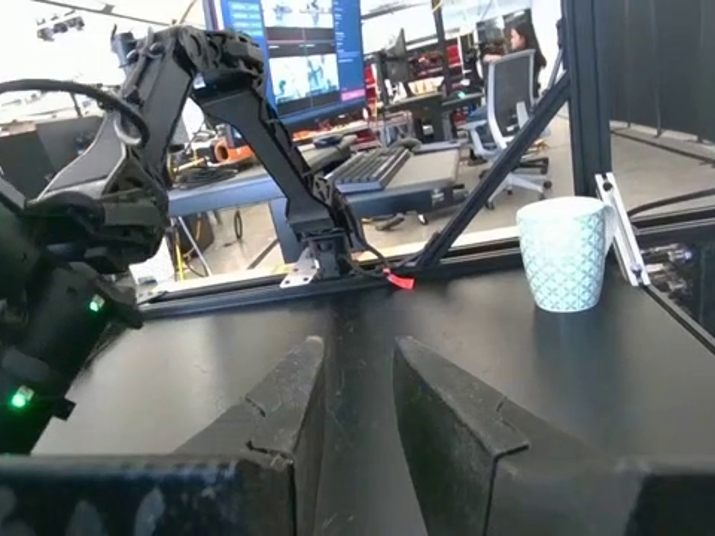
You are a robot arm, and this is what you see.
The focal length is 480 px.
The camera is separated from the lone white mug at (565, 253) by 19.6 inches.
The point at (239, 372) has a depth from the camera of 21.4 inches.
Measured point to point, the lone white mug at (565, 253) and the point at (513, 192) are 139.0 inches apart.
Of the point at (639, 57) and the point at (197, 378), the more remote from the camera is the point at (639, 57).
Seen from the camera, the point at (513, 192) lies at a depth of 151.2 inches.
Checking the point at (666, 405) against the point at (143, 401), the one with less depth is the point at (666, 405).
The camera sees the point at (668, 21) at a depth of 148.1 inches.
